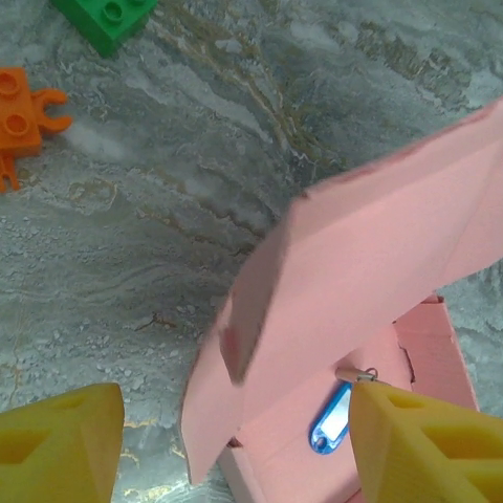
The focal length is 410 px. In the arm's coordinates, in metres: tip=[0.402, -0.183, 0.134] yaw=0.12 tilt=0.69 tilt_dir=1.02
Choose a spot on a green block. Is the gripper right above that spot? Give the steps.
Green block: pixel (106, 21)
Where the gripper would land: (123, 342)
Offset right in the picture: about -0.016 m
Offset up in the picture: about 0.144 m
Picture right, in the arm's axes = (cos(yaw), sin(yaw)) = (cos(0.12), sin(0.12)) = (0.993, 0.120)
Picture up, in the arm's axes = (-sin(yaw), cos(yaw)) = (-0.120, 0.993)
Move = offset right * picture right + offset up * picture up = -0.016 * (0.993, 0.120) + 0.144 * (-0.120, 0.993) = (-0.033, 0.141) m
Target = tip + move = (0.402, -0.183) + (-0.033, 0.141) = (0.369, -0.042) m
Length of the move = sqrt((-0.033)^2 + 0.141^2) = 0.145 m
Lined up (within 0.02 m)? 0.145 >= 0.02, so no
